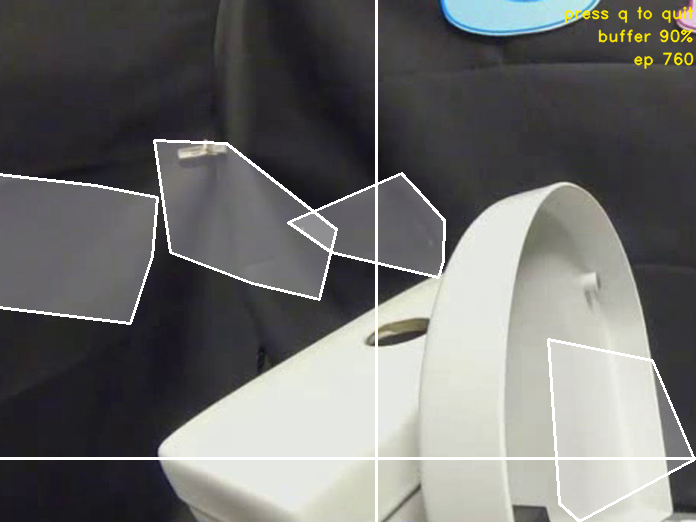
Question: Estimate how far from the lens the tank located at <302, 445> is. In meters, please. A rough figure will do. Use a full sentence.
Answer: The estimated depth of the tank located at <302, 445> from the camera is 0.24 metres.

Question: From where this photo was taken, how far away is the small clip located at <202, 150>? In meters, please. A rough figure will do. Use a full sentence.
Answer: The small clip located at <202, 150> has a depth from the camera of 1.05 metres.

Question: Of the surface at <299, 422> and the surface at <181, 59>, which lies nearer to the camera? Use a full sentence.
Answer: Between the surface at <181, 59> and the surface at <299, 422>, the nearer to the camera turns out to be the surface at <299, 422>.

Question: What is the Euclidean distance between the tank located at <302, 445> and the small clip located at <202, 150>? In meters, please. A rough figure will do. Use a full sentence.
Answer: Between the tank located at <302, 445> and the small clip located at <202, 150>, the distance is 0.95 metres.

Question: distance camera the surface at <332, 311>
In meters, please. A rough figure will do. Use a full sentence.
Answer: From where the picture was taken, the surface at <332, 311> is about 1.09 metres away.

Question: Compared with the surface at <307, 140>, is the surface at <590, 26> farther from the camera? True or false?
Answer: False.

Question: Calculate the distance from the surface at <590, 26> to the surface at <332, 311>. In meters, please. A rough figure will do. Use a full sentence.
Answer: The estimated distance from the surface at <332, 311> to the surface at <590, 26> is 0.82 metres.

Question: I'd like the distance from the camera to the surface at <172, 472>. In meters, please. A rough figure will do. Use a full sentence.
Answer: The distance from the camera to the surface at <172, 472> is 0.27 metres.

